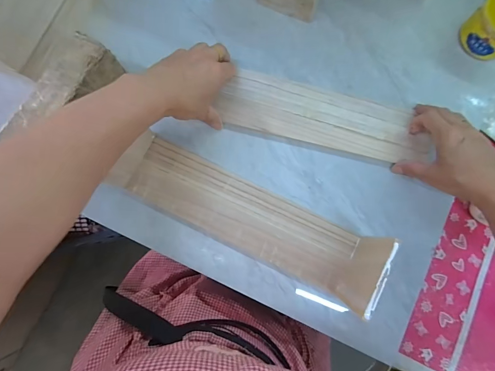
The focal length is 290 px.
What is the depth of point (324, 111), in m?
0.410
